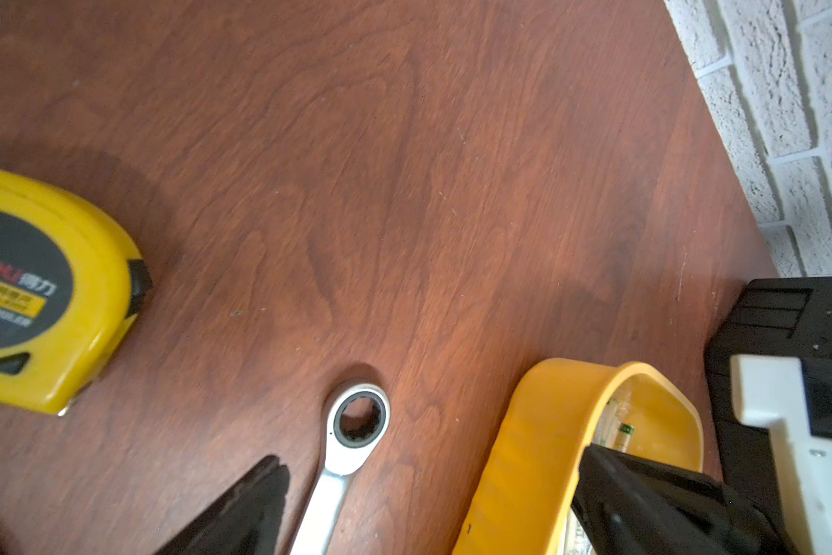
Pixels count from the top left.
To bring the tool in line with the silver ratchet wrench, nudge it left.
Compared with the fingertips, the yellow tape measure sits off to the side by 10.2 cm to the left.
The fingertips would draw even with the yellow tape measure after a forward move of 1.5 cm.
